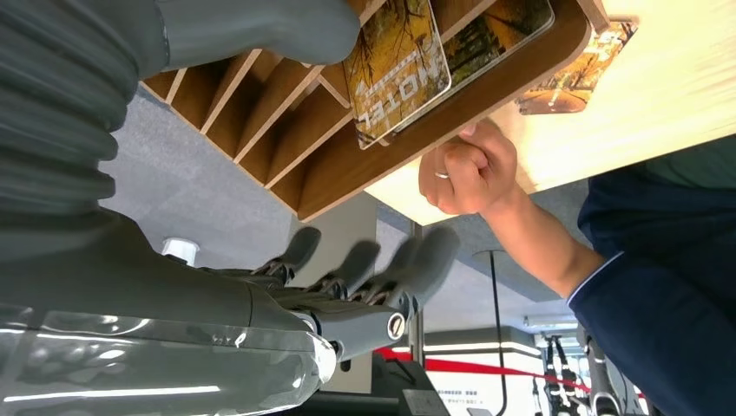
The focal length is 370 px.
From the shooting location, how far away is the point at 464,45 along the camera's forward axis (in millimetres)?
163

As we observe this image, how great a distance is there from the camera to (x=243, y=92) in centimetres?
24.9

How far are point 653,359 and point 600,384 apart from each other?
1485 millimetres

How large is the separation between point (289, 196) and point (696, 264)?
59.4cm

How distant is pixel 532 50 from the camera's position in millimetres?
144

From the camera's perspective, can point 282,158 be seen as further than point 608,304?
No

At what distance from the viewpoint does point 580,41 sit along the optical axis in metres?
0.129

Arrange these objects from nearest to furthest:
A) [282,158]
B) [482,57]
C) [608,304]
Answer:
[482,57] → [282,158] → [608,304]

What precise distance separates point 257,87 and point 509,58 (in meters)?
0.168

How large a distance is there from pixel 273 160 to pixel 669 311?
0.513 metres

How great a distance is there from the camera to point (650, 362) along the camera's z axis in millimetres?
458

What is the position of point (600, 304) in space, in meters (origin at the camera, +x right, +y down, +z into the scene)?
(0.317, 0.125, 0.503)

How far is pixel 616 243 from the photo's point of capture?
0.635 metres

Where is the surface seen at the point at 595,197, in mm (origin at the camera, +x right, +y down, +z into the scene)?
(426, -30, 689)

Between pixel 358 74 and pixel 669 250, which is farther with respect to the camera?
pixel 669 250

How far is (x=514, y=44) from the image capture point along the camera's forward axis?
0.148 m

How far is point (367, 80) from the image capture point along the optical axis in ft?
0.560
